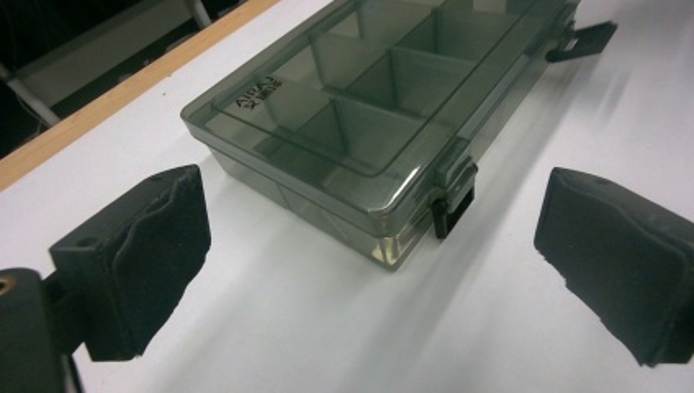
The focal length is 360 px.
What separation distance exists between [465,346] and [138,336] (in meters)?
0.108

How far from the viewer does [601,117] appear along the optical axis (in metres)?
0.188

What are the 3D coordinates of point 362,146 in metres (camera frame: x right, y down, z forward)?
(0.006, -0.020, 0.145)

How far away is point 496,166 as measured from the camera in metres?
0.181

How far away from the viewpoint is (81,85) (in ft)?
4.614

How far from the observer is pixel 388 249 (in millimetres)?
140

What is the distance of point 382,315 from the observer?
5.62 inches

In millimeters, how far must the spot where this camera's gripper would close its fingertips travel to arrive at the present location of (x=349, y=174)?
27

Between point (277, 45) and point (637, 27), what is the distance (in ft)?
0.776

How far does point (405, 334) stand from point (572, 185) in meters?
0.084

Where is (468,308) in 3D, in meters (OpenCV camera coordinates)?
(0.047, 0.044, 0.138)

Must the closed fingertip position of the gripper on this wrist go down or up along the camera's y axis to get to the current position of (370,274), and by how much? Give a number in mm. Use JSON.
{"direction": "down", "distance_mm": 39}

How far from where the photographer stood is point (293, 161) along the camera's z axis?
0.147 m

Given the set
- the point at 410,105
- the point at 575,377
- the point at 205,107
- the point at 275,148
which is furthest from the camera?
the point at 410,105

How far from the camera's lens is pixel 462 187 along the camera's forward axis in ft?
0.468

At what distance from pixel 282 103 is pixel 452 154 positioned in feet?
0.291

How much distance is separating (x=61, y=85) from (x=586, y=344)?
1.753m

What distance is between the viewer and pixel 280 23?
13.64 inches

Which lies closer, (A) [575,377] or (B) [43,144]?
(A) [575,377]

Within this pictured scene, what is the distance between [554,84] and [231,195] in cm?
20.3

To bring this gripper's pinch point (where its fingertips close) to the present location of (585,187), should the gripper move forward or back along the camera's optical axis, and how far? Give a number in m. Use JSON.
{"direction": "back", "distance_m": 0.030}

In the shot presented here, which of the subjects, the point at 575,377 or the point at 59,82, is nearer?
the point at 575,377

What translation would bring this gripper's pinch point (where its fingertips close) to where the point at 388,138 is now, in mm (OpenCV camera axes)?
(12, -19, 36)

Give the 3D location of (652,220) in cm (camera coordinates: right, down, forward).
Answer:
(5.7, 0.4, 6.5)

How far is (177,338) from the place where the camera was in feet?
0.505

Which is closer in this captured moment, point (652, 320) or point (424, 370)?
point (652, 320)

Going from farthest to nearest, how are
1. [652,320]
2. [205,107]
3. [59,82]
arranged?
1. [59,82]
2. [205,107]
3. [652,320]
